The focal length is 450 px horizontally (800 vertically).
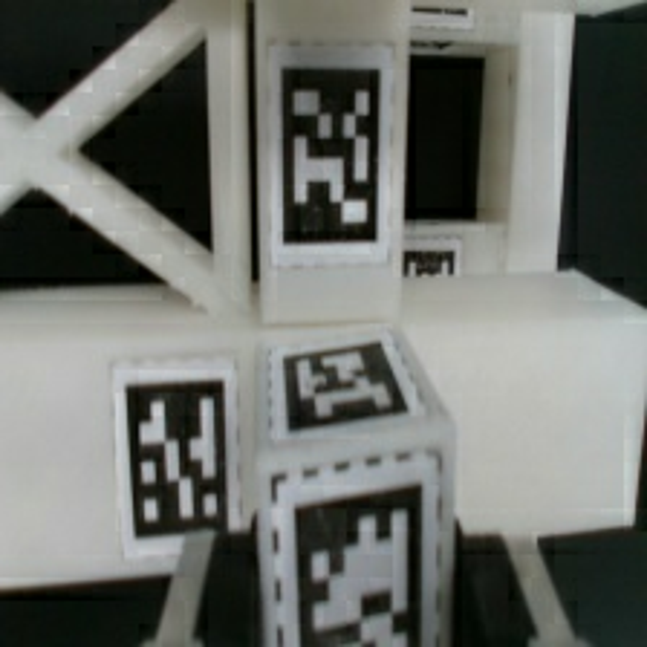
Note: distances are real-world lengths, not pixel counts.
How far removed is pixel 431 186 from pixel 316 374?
0.435 ft

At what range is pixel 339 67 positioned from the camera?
9.2cm

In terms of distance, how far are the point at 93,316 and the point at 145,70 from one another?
0.105 feet

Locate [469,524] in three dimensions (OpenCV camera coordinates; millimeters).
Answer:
(34, 28, 109)

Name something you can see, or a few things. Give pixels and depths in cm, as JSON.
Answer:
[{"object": "tagged post", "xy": [330, 160], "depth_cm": 9.4}, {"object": "crossed brace", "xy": [102, 174], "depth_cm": 10.5}, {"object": "small upright white tagged block", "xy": [353, 478], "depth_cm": 6.7}, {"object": "wide white panel", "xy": [521, 376], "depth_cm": 10.5}]

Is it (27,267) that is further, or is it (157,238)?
(27,267)

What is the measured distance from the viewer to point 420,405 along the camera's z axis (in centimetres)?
7.1

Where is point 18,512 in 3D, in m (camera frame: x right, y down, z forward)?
(-0.065, 0.023, 0.096)

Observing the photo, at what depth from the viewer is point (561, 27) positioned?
171mm

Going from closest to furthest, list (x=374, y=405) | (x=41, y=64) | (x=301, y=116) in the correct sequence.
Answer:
(x=374, y=405)
(x=301, y=116)
(x=41, y=64)

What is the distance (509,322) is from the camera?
104 millimetres

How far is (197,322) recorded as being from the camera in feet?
0.328

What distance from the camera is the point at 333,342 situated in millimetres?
96

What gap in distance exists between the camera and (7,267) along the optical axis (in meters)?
0.182

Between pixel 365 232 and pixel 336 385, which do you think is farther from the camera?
pixel 365 232

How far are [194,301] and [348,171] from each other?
38 mm

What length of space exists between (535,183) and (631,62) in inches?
2.48

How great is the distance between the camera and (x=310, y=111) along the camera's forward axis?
93 millimetres
